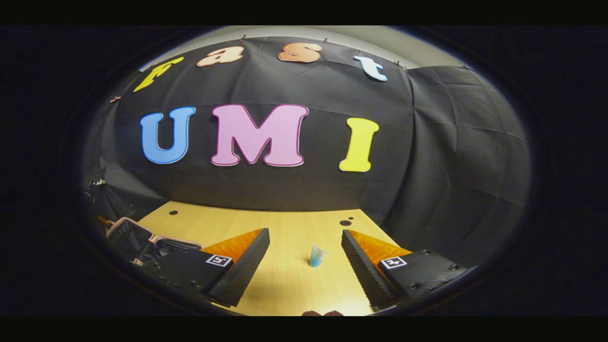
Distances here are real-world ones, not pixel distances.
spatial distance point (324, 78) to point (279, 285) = 0.845 metres
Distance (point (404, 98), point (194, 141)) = 1.117 metres
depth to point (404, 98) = 0.507 metres
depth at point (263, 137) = 0.501 metres
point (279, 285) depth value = 0.286 metres
